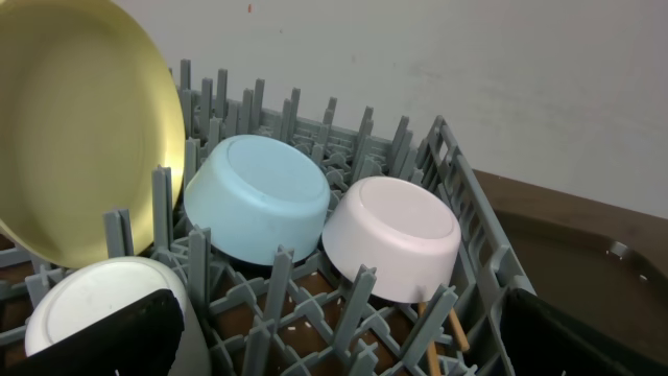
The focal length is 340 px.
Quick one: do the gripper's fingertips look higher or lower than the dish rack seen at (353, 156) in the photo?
lower
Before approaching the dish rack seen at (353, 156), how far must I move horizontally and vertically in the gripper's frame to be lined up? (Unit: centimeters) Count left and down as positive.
-2.5, 11.0
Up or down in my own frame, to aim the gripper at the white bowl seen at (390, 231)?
down
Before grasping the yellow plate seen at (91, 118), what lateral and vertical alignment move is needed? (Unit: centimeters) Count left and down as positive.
17.7, -1.1
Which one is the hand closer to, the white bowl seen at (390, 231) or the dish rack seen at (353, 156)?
white bowl
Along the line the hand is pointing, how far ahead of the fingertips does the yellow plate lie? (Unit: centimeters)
16.9
